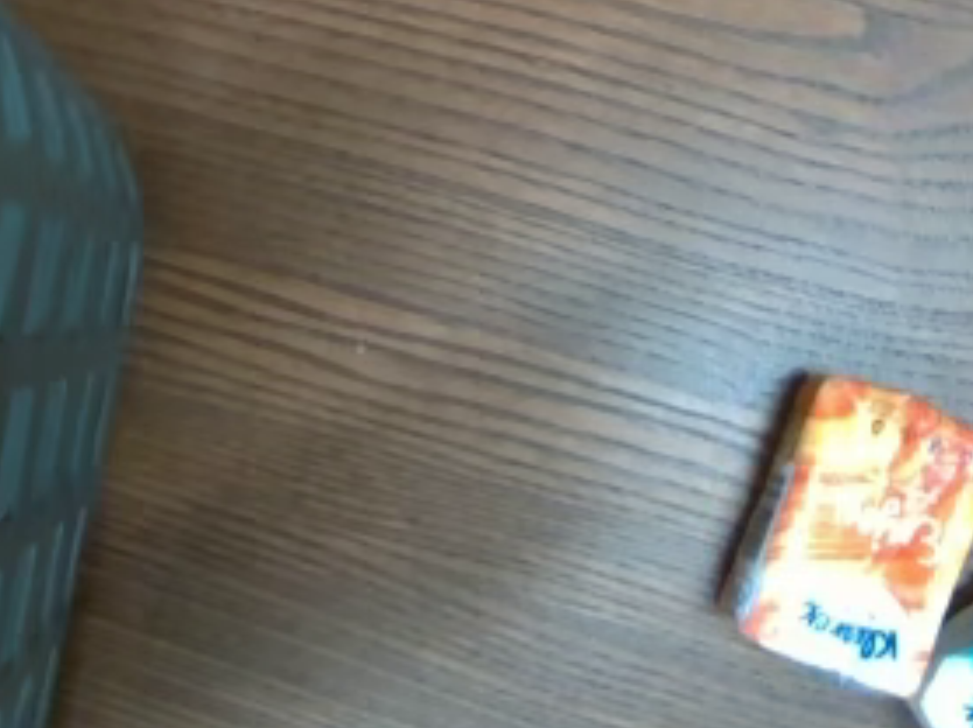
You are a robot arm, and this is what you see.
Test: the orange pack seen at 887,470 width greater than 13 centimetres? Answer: no
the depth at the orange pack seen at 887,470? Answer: 0.305 metres
